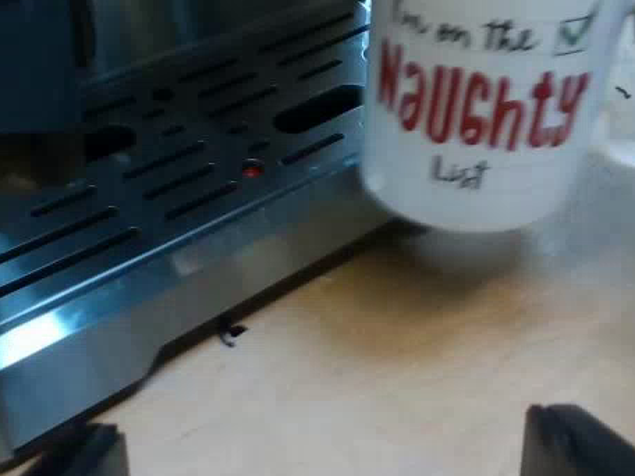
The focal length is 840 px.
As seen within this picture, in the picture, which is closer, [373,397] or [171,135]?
[373,397]

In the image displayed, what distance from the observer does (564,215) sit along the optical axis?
0.451 metres

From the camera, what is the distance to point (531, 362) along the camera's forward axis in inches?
14.70

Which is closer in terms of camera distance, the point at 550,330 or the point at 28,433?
the point at 28,433

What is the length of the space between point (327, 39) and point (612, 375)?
0.218m

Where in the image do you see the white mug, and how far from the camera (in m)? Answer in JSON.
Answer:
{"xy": [475, 88], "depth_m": 0.273}

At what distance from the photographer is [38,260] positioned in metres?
0.313

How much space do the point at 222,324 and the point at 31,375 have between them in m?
0.101

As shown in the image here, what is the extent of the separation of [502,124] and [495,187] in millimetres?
27

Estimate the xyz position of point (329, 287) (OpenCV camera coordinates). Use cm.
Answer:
(0.6, 2.3, 39.5)

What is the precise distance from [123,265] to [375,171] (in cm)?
10.2

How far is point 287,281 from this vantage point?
1.298ft

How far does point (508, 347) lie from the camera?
0.379 meters

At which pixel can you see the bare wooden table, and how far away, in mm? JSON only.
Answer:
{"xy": [398, 407], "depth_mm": 349}

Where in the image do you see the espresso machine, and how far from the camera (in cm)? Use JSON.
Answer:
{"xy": [120, 224], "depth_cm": 33.0}

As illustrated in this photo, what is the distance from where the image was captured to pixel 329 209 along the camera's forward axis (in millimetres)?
364

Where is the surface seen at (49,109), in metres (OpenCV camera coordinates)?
(-0.049, -0.023, 0.155)

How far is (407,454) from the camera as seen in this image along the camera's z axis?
0.332 m

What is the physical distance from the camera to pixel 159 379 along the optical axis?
347mm

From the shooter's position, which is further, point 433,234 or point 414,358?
point 433,234
